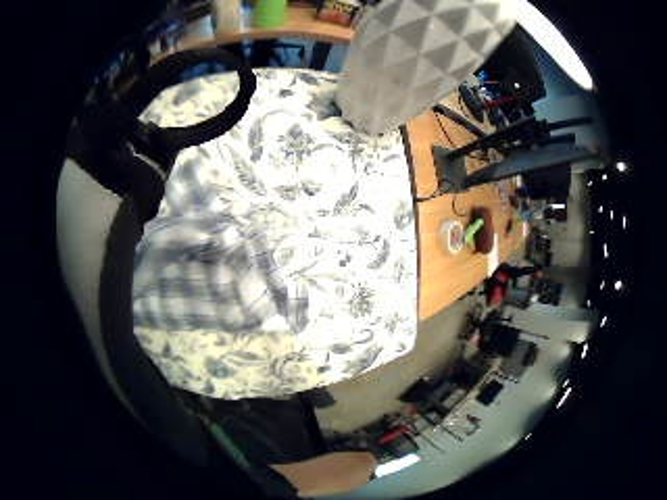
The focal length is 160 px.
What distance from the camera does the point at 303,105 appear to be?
329 millimetres

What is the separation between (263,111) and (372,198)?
1.079 ft

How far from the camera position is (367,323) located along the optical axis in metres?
0.363

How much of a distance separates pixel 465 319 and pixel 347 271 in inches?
109.31

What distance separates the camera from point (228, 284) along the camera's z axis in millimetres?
276

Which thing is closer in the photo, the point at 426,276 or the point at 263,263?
the point at 263,263

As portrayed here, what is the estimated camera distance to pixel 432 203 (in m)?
0.460

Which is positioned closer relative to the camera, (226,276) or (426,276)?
(226,276)

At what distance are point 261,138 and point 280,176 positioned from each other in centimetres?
9.9

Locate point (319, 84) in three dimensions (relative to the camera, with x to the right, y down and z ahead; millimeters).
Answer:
(-46, -396, 345)

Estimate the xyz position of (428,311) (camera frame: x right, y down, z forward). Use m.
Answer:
(0.316, 0.289, 0.469)

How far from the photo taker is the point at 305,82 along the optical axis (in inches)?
13.16

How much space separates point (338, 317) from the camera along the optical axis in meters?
0.344

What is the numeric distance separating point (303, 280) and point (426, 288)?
1.276 feet

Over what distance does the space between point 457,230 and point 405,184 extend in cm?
26.7

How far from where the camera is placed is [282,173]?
0.309 meters

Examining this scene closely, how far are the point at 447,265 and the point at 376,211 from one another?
14.30 inches

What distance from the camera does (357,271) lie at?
0.350 m

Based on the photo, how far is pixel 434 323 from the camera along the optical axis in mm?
1631

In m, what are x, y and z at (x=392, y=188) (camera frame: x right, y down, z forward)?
(0.138, -0.097, 0.377)
